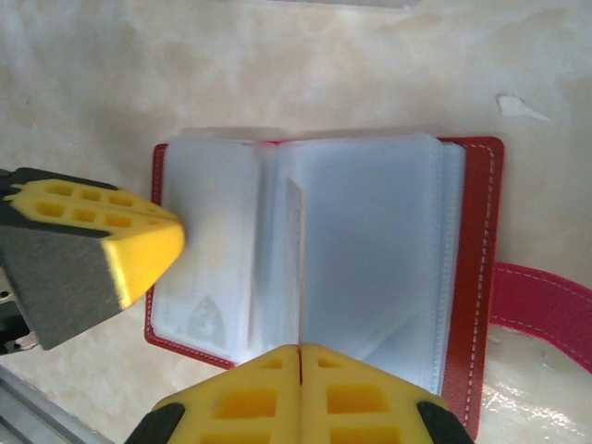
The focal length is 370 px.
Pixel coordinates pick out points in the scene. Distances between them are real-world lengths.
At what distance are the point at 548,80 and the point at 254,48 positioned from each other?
0.373 feet

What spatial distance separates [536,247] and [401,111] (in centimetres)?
6.5

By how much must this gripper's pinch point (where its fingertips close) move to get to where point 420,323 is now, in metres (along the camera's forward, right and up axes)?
(0.032, 0.042, 0.002)

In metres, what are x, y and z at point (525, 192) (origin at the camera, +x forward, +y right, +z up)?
(0.118, 0.075, 0.011)

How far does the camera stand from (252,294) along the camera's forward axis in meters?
0.16

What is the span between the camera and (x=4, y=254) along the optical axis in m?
0.12

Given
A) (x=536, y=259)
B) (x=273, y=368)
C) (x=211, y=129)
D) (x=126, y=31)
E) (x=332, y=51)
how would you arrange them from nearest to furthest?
1. (x=273, y=368)
2. (x=536, y=259)
3. (x=332, y=51)
4. (x=211, y=129)
5. (x=126, y=31)

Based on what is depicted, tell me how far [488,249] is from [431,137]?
0.04 m

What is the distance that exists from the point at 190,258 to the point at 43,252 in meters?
0.06

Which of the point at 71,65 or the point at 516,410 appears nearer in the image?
the point at 516,410

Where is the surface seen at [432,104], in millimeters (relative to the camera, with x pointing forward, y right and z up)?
(129, 49, 43)

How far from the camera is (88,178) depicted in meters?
0.22

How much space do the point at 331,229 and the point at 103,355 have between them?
0.561 feet

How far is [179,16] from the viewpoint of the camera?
17.9cm

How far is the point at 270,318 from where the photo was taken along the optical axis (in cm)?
15.4

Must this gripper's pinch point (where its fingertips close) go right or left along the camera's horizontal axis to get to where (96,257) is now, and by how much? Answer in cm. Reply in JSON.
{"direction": "left", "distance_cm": 7.4}

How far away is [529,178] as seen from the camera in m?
0.12

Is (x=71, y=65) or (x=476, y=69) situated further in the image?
(x=71, y=65)

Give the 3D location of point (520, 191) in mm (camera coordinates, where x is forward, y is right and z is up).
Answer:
(119, 74, 11)

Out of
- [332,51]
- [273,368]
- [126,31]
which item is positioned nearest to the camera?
[273,368]

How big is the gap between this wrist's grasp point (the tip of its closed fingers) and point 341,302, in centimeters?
4.8

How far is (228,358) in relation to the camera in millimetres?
166

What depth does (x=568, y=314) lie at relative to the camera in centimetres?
11.3

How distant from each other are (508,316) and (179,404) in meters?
0.11

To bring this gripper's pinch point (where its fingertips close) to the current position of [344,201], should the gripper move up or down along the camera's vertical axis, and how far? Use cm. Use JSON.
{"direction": "up", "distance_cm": 4.5}

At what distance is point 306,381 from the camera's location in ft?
0.23

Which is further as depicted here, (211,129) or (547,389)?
(211,129)
